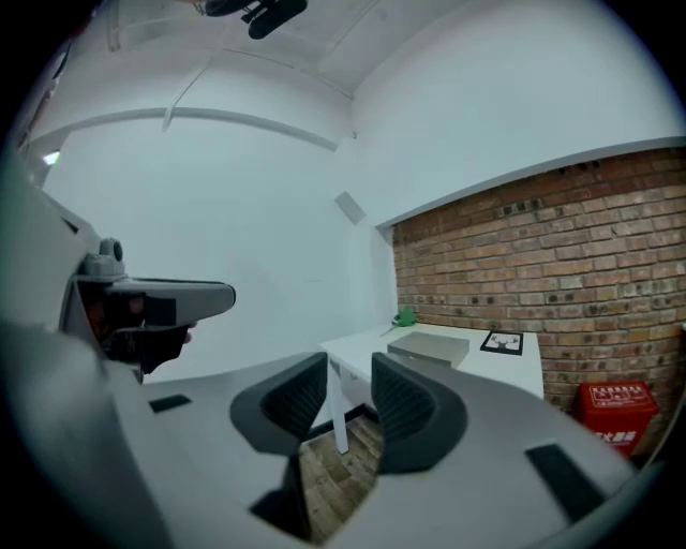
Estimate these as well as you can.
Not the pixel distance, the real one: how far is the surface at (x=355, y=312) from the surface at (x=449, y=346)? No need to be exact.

0.68 m

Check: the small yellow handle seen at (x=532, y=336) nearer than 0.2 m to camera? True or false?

Not in this picture

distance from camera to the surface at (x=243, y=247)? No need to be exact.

0.74 m

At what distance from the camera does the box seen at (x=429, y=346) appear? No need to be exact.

0.49 m

